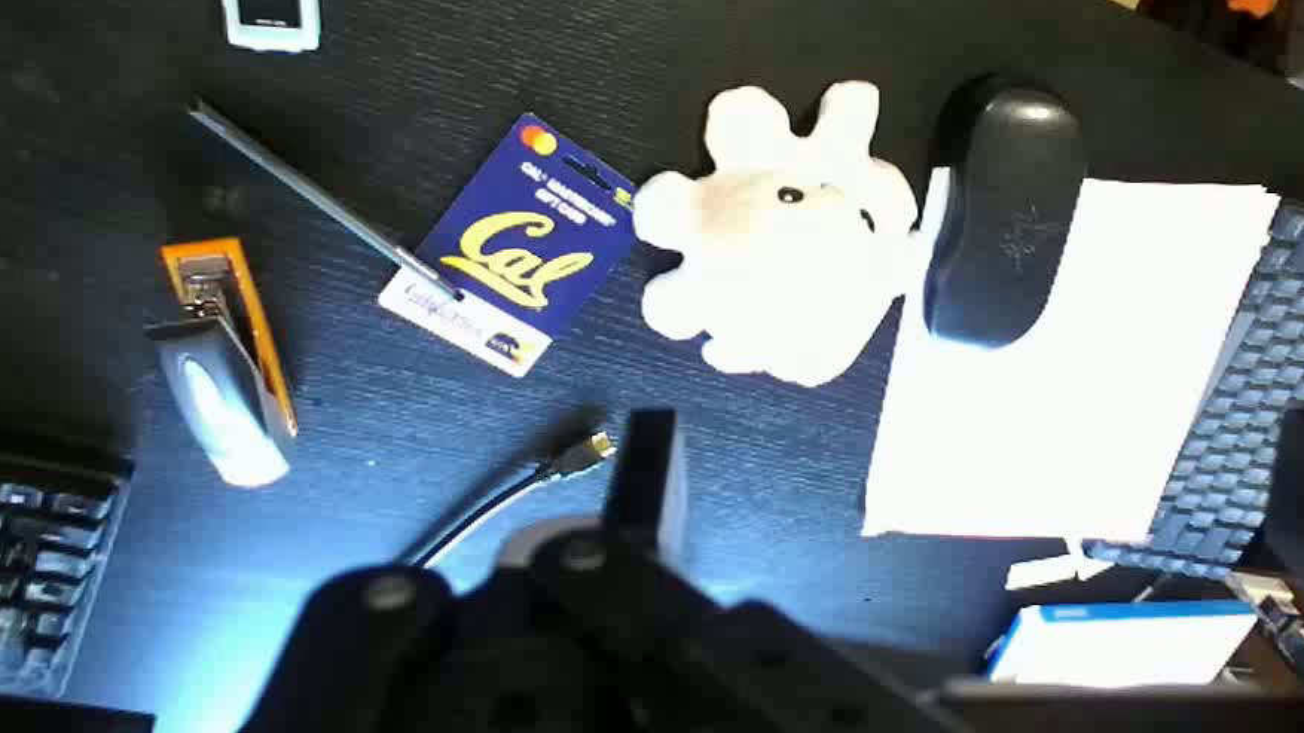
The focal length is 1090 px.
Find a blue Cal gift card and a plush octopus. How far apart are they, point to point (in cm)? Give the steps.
Blue Cal gift card: at (515, 238), depth ≈ 58.7 cm
Plush octopus: at (775, 238), depth ≈ 53.8 cm
Offset across the image ≈ 14.0 cm
Depth offset = 58.7 - 53.8 = 4.9 cm
Total distance = sqrt(offset across the image^2 + depth offset^2) = sqrt(14.0^2 + 4.9^2) = 14.8 cm
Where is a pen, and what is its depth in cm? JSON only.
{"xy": [320, 195], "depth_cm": 54.1}
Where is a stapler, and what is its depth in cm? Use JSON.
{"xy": [222, 394], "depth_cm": 50.4}
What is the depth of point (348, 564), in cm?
67.7
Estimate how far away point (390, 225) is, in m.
0.566
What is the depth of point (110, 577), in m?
0.636
